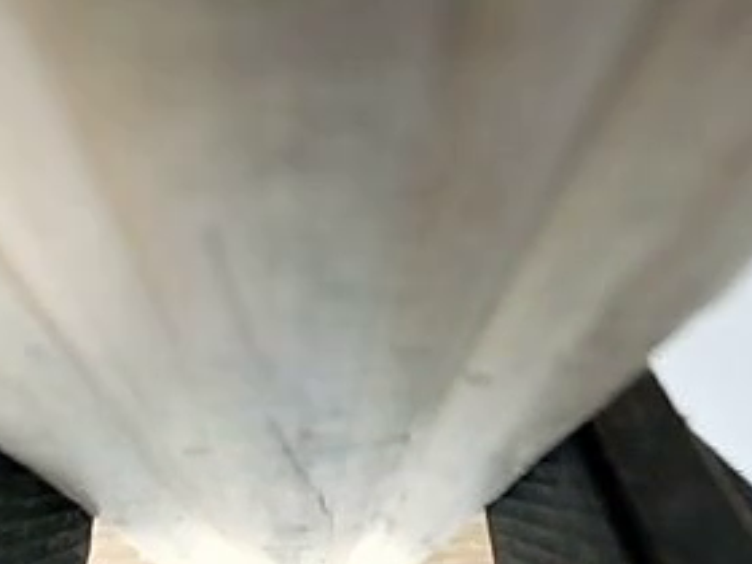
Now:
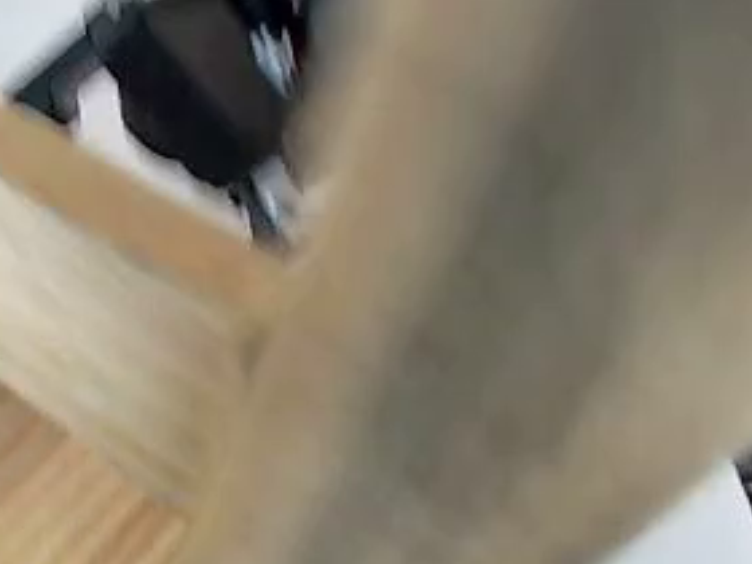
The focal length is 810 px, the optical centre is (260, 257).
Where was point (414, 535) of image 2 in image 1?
moved
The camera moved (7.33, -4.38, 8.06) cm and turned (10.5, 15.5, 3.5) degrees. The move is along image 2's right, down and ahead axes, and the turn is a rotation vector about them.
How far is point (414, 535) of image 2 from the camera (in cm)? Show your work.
Match in image 1: it moved, so can't triangulate
Estimated depth ≈ 6.1 cm
